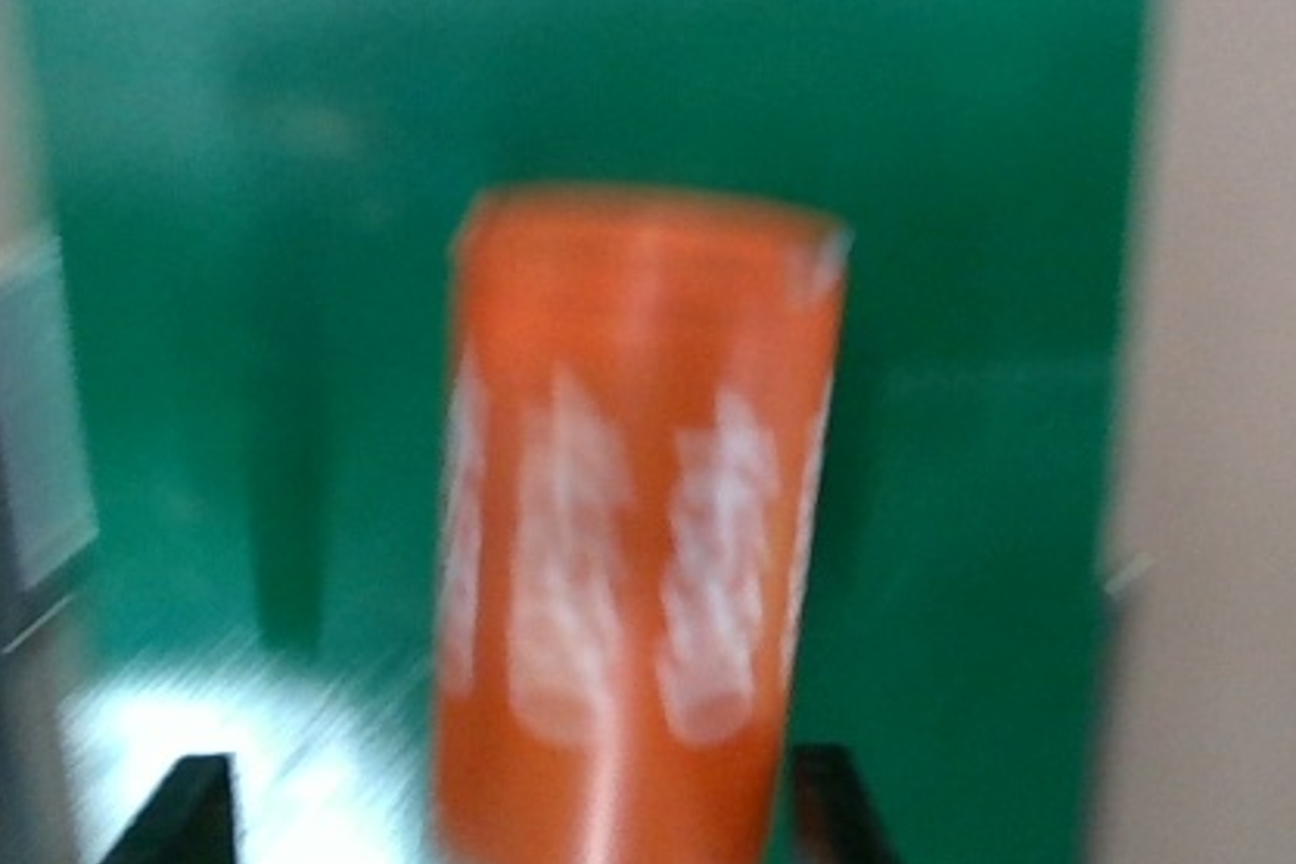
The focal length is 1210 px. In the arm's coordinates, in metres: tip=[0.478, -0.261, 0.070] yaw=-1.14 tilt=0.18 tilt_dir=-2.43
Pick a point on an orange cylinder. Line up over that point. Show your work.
Orange cylinder: at (641, 330)
Going straight down, the gripper lands at: (518, 798)
Error right in the image ≈ 0.016 m
Error up in the image ≈ 0.072 m
Image right, in the arm's axes = (cos(yaw), sin(yaw)) = (cos(-1.14), sin(-1.14)) = (0.418, -0.909)
Image up, in the arm's axes = (-sin(yaw), cos(yaw)) = (0.909, 0.418)
Move = error right · image right + error up · image up = 0.016 · (0.418, -0.909) + 0.072 · (0.909, 0.418) = (0.072, 0.016) m
New position = tip + move = (0.478, -0.261) + (0.072, 0.016) = (0.550, -0.245) m
Length of the move = √(0.072² + 0.016²) = 0.074 m
Already lined up (within 0.02 m)? 0.074 ≥ 0.02, so no
